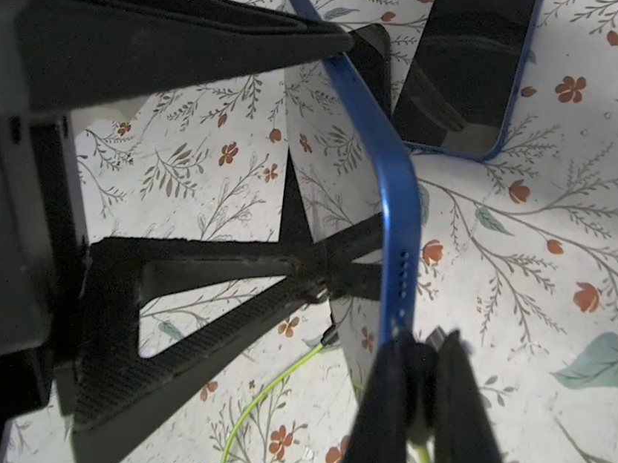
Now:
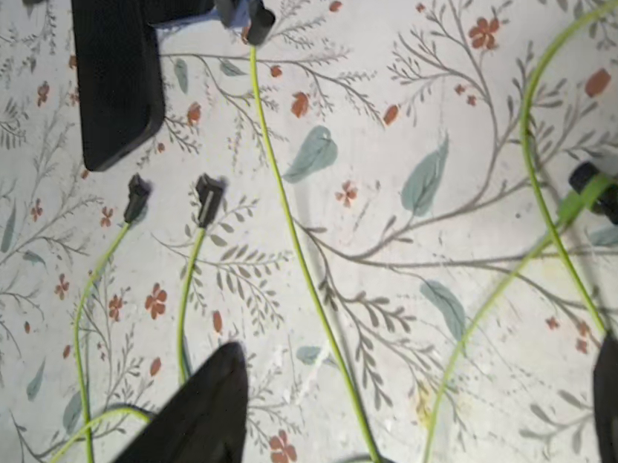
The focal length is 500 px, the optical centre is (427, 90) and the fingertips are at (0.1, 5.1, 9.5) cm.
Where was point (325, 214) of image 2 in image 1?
[616, 446]
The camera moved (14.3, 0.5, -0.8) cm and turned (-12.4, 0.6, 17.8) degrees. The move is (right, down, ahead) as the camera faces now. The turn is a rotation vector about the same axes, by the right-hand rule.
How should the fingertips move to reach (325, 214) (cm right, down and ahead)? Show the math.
Match in image 1: (616, 446)
Lens distortion: small
Corrected for the turn = (616, 446) rotated by (12.4, -0.6, -17.8) degrees = (664, 240)
Shift in x = 664 - 325 = 339 px
Pixels from centre = 664 - 427 = 237 px
Depth = (focal length * move right - pixels from centre * move ahead) / shift = (500 * 14.3 - 237 * (-0.8)) / 339 = (7150 - (-189.6)) / 339 = 7339.6 / 339 = 21.7 cm
Right of the camera ≈ -4.4 cm
Down from the camera ≈ 5.0 cm
From the fingertips = (right, down, depth) - fingertips = (-4.4, 5.0, 21.7) - (0.1, 5.1, 9.5) = (-4.5, -0.1, 12.2) cm
Is that point where the fingertips would close? no
